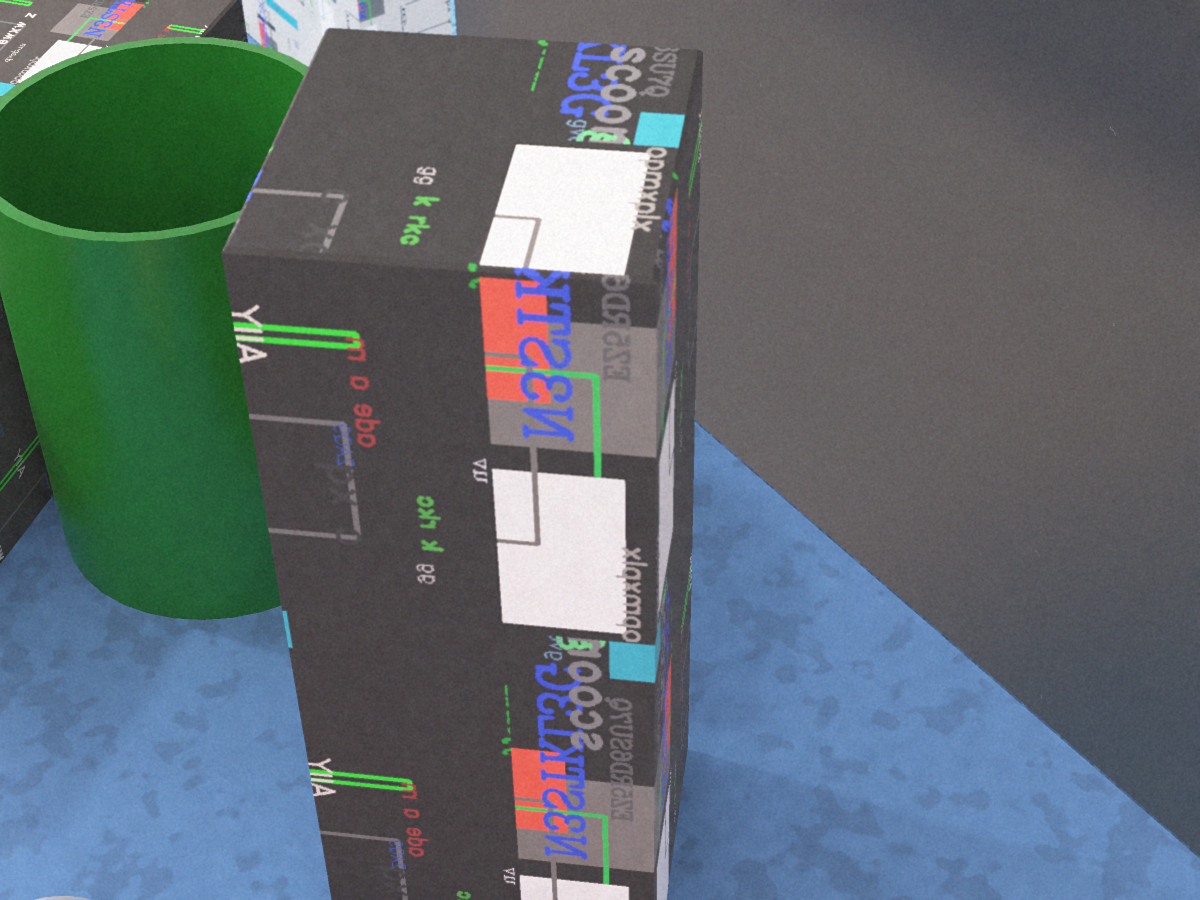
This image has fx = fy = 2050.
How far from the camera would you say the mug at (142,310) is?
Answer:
Around 44.1 cm.
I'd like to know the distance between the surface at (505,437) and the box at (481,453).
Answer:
Around 0.6 cm.
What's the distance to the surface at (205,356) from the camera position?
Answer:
Around 45.2 cm.
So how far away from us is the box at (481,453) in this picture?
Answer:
Around 32.9 cm.
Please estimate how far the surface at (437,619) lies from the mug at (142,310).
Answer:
Around 12.5 cm.
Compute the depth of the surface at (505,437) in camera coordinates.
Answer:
Around 32.6 cm.
